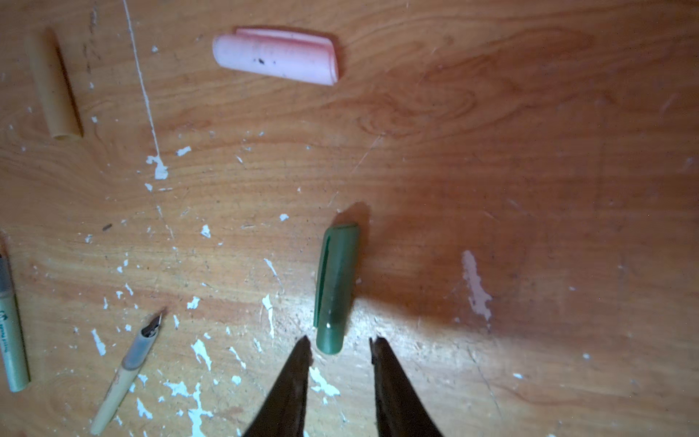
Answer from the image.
* **Camera frame vertical offset sign from the tool axis for the dark green cap:** up
* **the tan pen at (134, 358) L-R distance from jaws:** left by 5 inches
